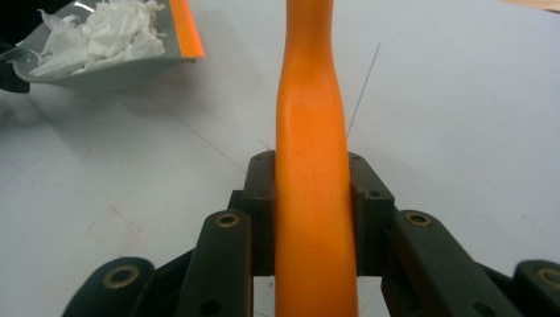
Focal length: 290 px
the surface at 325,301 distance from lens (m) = 0.074
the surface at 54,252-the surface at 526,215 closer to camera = surface at 526,215
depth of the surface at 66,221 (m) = 0.231
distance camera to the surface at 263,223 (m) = 0.079
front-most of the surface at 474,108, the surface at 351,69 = surface at 474,108
